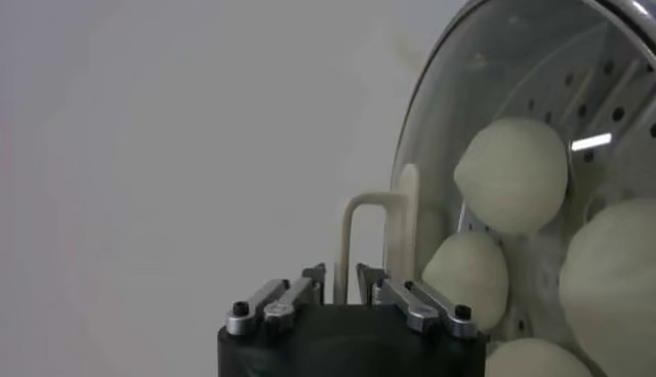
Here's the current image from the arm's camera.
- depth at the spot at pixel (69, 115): 53.5cm.
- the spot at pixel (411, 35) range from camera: 56.6cm.
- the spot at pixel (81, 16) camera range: 55.2cm.
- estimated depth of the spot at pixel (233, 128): 54.4cm.
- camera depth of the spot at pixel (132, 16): 55.3cm.
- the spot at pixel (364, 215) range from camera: 54.3cm.
